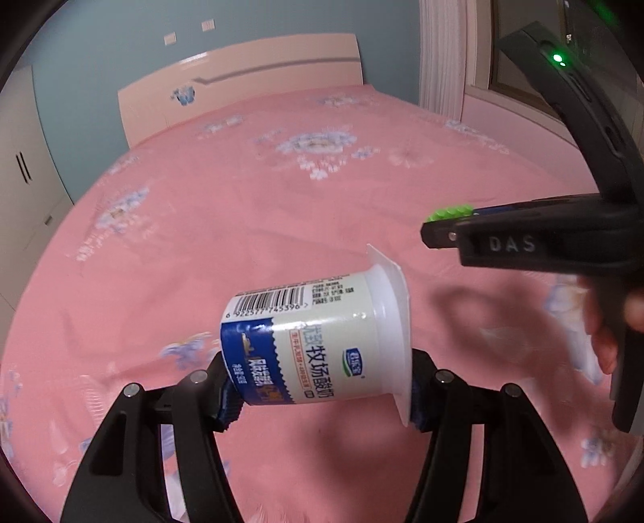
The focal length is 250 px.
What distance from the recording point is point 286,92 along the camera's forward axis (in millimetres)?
1377

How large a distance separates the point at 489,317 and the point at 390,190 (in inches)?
10.68

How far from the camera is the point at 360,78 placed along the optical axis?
1.419 meters

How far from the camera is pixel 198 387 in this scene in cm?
6.7

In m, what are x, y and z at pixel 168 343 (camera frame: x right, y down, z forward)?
(-0.173, 0.084, 0.223)

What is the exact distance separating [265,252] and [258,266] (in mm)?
26

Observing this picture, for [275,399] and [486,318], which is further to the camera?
[486,318]

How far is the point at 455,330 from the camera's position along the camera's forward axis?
0.743 feet

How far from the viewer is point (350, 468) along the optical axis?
0.489 ft

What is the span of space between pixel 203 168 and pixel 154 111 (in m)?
1.277

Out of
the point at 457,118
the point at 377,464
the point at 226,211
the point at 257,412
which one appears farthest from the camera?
the point at 457,118

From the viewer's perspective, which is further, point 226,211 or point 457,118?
point 457,118

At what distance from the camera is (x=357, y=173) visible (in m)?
0.462

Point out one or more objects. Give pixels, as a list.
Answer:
- green brick [449, 212]

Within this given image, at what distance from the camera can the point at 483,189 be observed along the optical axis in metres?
0.401

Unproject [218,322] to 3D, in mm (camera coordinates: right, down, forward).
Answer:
(-117, 60, 249)

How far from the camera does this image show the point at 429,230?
6.23 inches

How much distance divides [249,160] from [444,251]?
51.2cm
